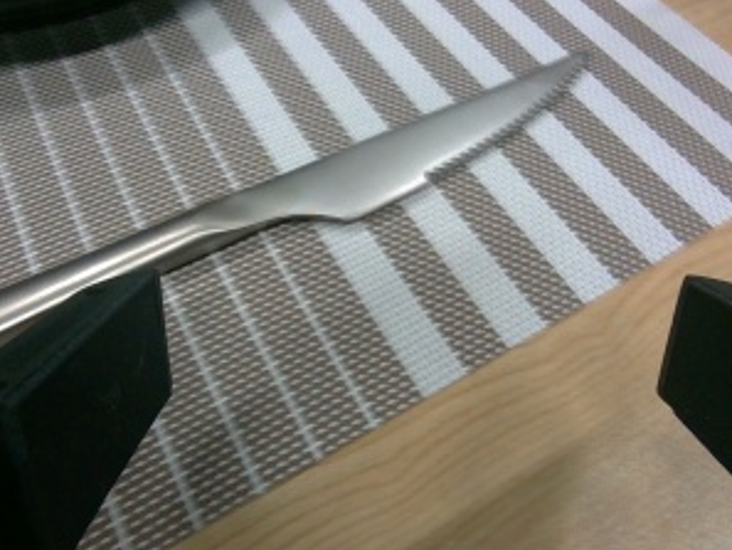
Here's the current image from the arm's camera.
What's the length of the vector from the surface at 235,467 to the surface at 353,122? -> ~9.7 centimetres.
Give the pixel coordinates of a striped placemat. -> 435,287
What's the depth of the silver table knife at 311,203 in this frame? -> ~13.3 centimetres.
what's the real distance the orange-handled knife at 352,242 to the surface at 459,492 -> I can't answer that: there isn't an orange-handled knife in the photo.
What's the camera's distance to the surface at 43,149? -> ~14.3 centimetres.
